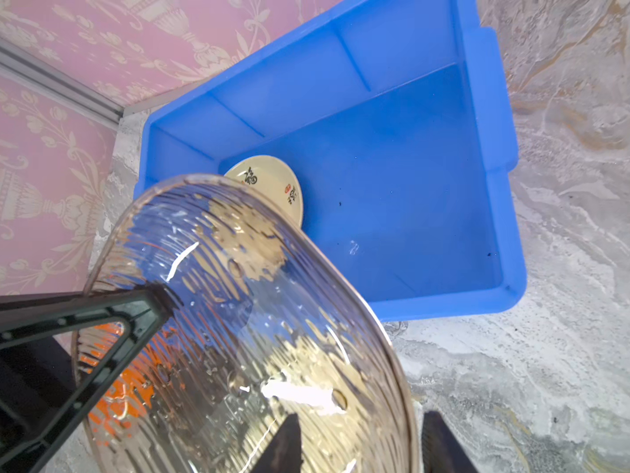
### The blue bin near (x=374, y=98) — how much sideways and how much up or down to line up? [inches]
1 inch right, 4 inches up.

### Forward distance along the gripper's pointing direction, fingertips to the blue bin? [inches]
12 inches.

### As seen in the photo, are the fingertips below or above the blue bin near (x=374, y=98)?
In the photo, the fingertips are below the blue bin near (x=374, y=98).

